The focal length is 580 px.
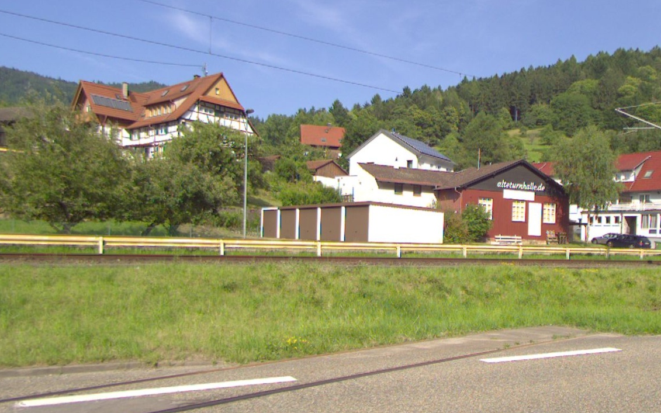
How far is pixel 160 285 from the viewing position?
11.0 m

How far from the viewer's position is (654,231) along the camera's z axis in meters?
59.9

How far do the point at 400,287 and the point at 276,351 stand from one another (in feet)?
19.4

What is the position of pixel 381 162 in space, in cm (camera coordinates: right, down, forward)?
(619, -502, 6880)

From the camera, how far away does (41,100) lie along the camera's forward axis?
27.3 m

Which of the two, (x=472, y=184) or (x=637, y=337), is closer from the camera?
(x=637, y=337)

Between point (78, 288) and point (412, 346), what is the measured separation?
19.2 feet

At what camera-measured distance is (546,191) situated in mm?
55133

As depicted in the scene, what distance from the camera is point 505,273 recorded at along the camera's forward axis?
16467mm

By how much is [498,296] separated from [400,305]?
385 centimetres

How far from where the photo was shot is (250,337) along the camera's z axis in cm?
860

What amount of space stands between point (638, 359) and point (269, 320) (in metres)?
6.08

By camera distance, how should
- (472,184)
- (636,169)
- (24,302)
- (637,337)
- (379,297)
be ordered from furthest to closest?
1. (636,169)
2. (472,184)
3. (379,297)
4. (637,337)
5. (24,302)

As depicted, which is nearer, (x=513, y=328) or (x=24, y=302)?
(x=24, y=302)

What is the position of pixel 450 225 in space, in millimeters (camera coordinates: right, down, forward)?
(7914, 1198, 37085)

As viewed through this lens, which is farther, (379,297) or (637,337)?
(379,297)

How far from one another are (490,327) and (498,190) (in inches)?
1712

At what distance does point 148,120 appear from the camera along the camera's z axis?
71548 millimetres

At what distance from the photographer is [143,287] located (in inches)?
428

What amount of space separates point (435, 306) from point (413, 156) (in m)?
54.5

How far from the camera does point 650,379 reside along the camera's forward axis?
22.5 ft

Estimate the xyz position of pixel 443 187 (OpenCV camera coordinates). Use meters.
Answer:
(10.84, -1.72, 54.51)

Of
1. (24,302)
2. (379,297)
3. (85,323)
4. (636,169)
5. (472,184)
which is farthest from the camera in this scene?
(636,169)
